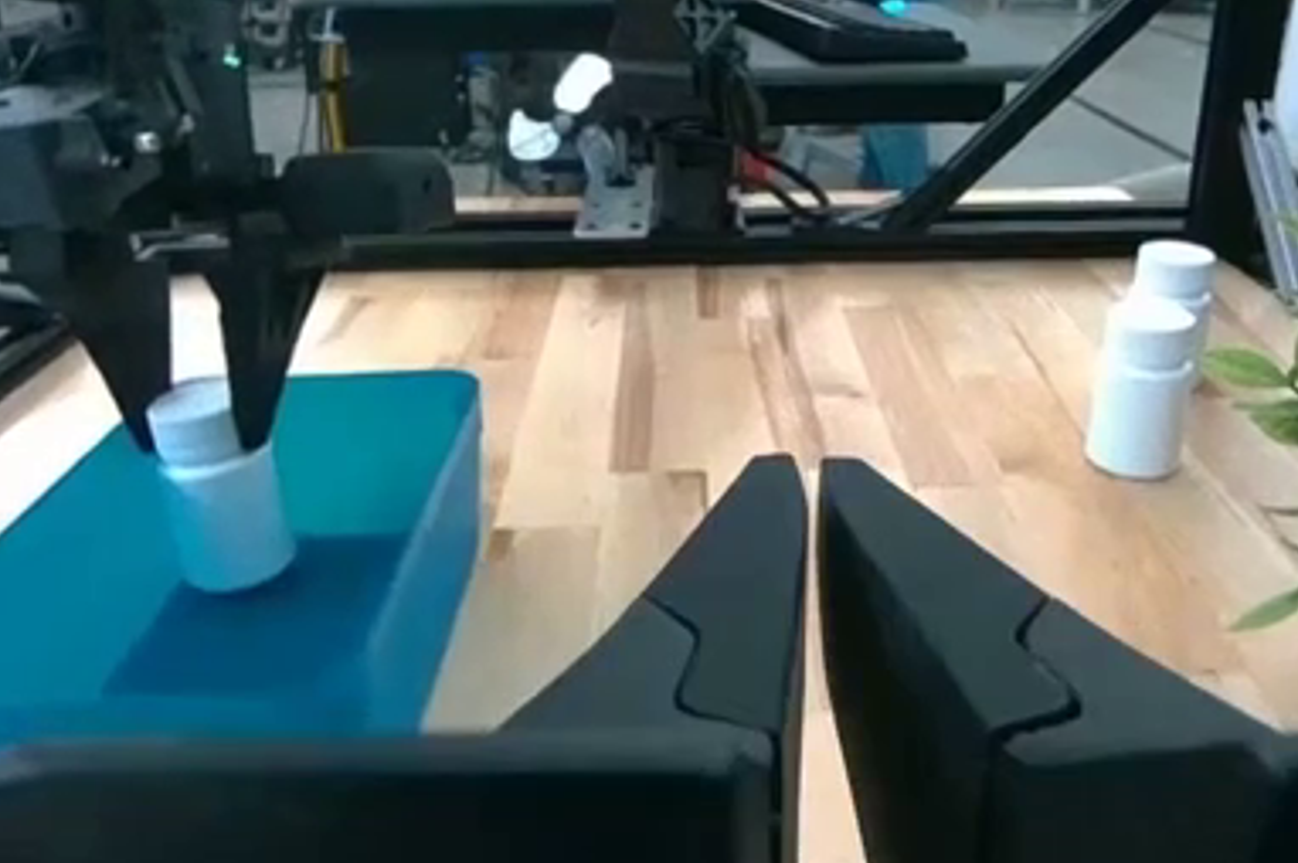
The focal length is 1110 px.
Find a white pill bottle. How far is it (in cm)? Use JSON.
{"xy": [229, 501], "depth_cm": 39.0}
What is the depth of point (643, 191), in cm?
80.4
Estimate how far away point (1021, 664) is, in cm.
6.5
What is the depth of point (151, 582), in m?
0.383
